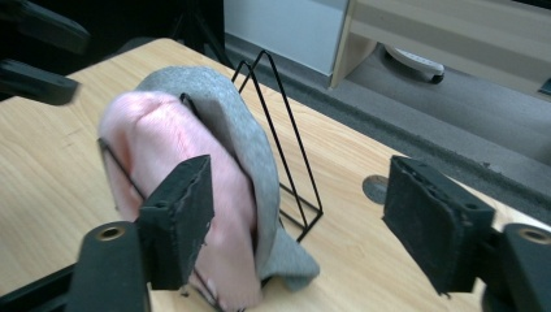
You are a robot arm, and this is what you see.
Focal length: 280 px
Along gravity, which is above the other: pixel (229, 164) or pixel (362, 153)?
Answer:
Pixel (229, 164)
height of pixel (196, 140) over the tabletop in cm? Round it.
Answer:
19 cm
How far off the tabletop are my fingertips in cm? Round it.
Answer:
22 cm
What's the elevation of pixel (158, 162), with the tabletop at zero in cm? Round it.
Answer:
18 cm
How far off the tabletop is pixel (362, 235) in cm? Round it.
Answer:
0 cm
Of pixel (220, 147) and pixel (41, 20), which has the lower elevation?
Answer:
Pixel (220, 147)
